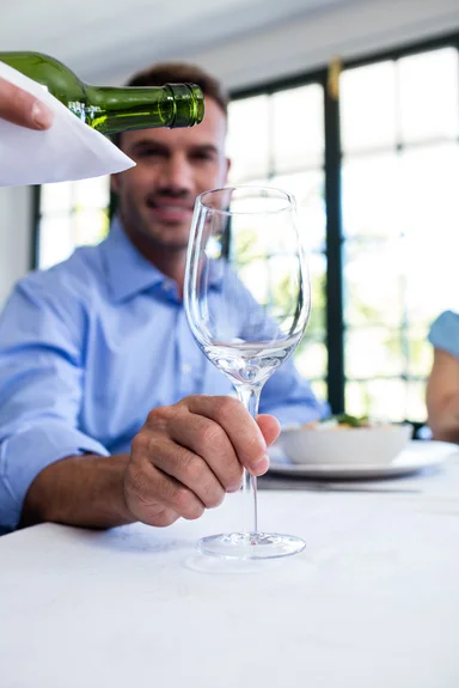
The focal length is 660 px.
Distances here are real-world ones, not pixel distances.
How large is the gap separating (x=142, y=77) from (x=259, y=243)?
1.11m

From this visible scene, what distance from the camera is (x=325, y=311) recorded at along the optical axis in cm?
340

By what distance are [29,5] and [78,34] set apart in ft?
1.22

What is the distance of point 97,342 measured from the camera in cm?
106

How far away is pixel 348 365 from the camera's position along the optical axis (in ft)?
11.1

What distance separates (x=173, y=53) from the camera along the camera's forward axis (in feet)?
12.6

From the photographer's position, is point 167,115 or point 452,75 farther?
point 452,75

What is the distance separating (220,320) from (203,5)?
3420mm

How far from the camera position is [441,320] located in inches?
65.7

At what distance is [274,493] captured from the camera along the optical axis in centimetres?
65

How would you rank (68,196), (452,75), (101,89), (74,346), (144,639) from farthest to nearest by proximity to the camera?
(68,196)
(452,75)
(74,346)
(101,89)
(144,639)

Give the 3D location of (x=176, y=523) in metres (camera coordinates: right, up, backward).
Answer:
(-0.04, -0.14, -0.52)

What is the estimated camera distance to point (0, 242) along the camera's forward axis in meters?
4.57

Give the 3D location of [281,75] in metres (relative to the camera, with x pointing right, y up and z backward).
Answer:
(0.29, 1.47, -3.61)

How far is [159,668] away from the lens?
238 mm

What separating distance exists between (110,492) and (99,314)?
0.60 meters

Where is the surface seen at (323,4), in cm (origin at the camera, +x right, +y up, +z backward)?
(48, 173, -335)

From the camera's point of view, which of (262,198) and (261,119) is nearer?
(262,198)

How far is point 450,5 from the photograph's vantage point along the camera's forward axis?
3124 mm

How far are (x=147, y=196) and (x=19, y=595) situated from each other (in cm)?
99

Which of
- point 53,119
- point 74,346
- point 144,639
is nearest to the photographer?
point 144,639

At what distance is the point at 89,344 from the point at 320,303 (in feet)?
8.12

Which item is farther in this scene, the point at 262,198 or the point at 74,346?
the point at 74,346
